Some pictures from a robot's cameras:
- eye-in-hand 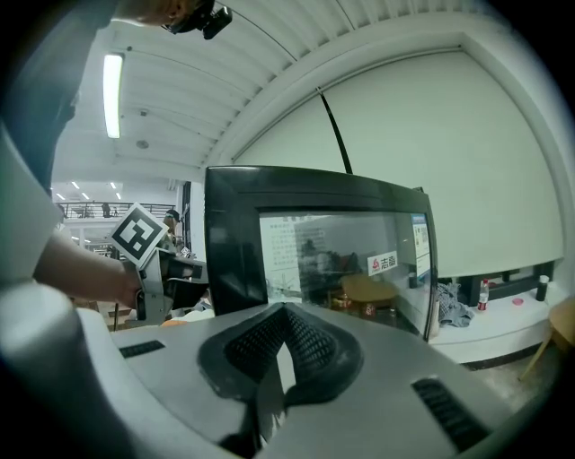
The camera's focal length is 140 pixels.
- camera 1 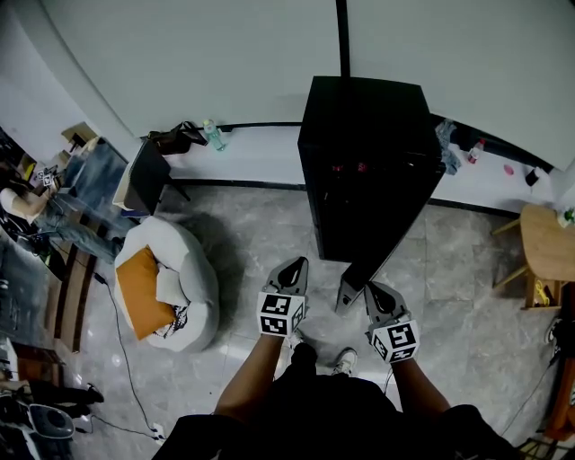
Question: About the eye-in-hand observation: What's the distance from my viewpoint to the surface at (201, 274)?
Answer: Close to 17.2 centimetres.

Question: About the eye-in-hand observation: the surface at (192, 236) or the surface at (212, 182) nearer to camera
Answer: Should be the surface at (212, 182).

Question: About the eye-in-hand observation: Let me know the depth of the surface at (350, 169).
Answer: Maybe 96.1 centimetres.

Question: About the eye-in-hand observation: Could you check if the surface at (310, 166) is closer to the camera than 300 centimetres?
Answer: yes

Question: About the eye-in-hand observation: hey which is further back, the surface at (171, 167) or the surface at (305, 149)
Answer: It's the surface at (171, 167).

